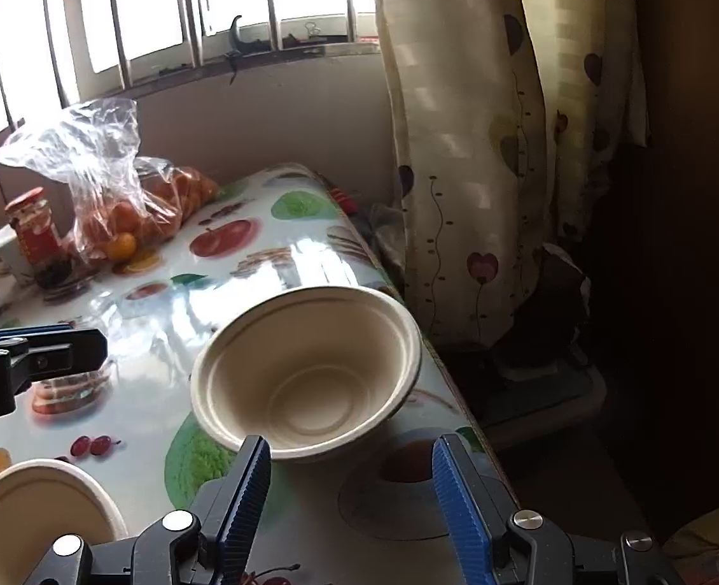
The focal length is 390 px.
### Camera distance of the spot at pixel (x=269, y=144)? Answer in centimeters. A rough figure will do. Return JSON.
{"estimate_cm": 67}

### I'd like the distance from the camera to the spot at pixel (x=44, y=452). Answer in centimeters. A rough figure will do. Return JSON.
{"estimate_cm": 21}

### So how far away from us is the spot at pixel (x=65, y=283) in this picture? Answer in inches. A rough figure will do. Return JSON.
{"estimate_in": 17}

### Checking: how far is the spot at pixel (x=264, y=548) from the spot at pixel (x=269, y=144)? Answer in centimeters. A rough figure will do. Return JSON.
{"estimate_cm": 65}

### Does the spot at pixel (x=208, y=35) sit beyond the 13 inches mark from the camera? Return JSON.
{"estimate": true}

